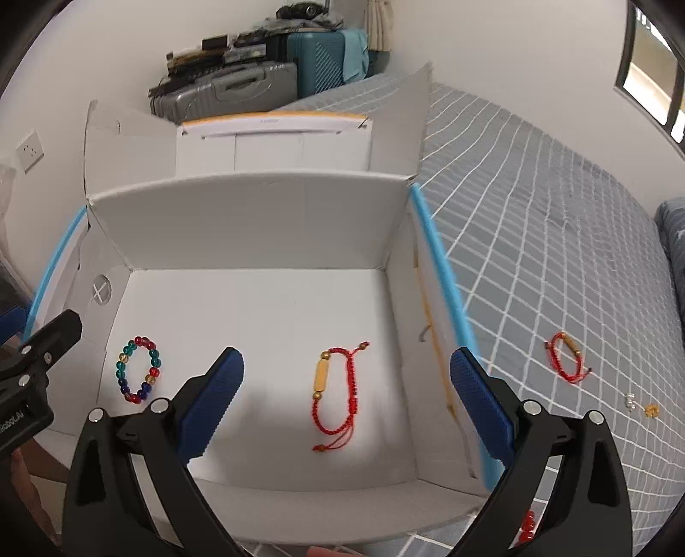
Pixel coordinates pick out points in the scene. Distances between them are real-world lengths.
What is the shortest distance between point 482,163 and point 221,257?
0.594 metres

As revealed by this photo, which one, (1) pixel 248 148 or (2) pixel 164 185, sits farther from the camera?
(1) pixel 248 148

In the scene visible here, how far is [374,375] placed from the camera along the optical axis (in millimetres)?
224

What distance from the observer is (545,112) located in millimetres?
660

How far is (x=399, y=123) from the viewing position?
251 millimetres

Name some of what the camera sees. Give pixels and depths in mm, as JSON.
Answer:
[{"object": "gold tube bead", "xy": [322, 375], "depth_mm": 214}, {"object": "grey checked cover", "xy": [534, 256], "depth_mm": 353}]

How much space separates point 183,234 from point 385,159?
25.1cm

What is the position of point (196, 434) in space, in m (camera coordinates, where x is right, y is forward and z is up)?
(-0.047, 0.061, -0.048)

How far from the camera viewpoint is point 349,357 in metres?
0.228

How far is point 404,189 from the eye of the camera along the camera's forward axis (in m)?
0.209

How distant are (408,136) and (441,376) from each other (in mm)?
209

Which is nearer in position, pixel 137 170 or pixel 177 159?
pixel 137 170

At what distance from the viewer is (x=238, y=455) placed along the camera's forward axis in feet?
0.551

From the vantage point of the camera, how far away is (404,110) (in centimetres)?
23.1

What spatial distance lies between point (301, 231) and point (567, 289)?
0.404 meters

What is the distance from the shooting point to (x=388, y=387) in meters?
0.218

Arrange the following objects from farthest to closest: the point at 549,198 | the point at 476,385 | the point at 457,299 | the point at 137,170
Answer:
1. the point at 549,198
2. the point at 137,170
3. the point at 457,299
4. the point at 476,385

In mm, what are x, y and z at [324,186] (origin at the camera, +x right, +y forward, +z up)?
(-20, 204, 75)
